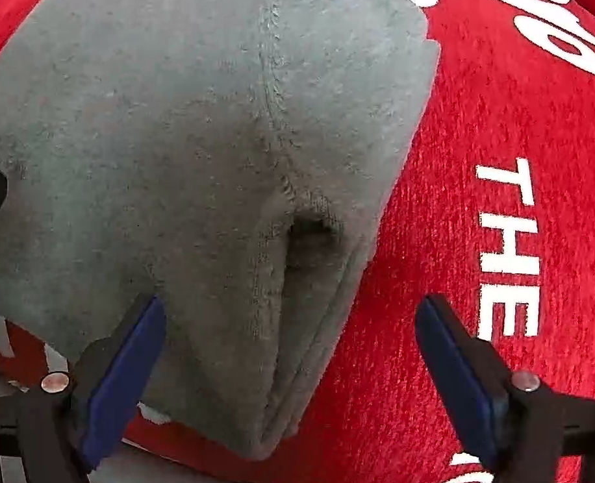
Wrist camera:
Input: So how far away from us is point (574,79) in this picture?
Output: 25.5 cm.
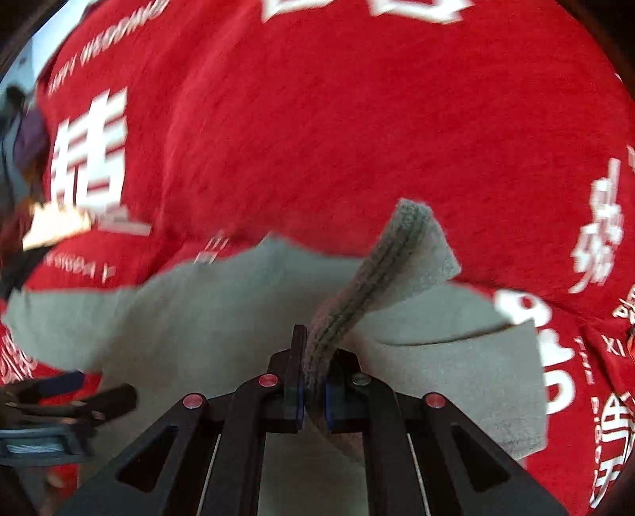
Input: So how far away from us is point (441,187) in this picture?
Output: 19.7 cm.
